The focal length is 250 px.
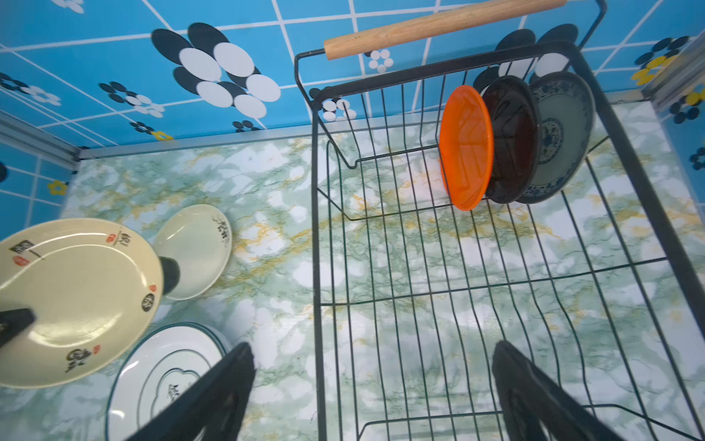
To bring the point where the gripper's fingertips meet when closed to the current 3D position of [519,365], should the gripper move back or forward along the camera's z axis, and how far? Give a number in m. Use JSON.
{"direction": "back", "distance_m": 0.019}

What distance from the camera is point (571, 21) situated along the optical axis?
1.103 ft

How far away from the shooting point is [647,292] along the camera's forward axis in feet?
1.076

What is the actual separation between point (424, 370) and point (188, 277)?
1.296 ft

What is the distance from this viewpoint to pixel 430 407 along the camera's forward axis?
12.41 inches

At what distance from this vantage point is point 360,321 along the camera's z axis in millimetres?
357

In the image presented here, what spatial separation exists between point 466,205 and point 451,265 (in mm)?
93

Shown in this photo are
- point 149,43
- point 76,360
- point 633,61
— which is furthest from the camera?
point 633,61

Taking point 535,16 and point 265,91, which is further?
point 265,91

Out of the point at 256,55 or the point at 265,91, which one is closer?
the point at 256,55

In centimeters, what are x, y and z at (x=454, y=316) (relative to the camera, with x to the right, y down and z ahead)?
(12.3, 13.0, 34.2)

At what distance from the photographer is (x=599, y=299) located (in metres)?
0.331

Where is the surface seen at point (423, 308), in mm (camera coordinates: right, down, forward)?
(81, 123, 352)

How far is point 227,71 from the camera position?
0.399 metres

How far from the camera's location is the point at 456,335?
0.337 m

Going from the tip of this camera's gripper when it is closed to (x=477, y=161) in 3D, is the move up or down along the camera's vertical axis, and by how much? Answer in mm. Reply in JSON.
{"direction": "up", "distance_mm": 114}

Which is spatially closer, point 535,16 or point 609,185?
point 535,16

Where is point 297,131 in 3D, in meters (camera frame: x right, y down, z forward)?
(-0.134, -0.155, 0.481)

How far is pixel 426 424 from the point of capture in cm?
31.0

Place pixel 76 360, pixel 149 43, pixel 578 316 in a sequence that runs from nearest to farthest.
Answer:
pixel 76 360 → pixel 578 316 → pixel 149 43

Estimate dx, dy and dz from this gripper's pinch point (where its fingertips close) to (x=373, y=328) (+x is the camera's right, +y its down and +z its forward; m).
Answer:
(0.009, 0.099, 0.256)

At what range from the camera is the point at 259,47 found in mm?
366

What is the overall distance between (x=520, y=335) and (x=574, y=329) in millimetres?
69

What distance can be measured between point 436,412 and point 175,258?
460 millimetres

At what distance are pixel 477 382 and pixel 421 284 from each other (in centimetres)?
13.1

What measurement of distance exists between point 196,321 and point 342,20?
468 millimetres

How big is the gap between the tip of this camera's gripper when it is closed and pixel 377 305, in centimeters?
27.5
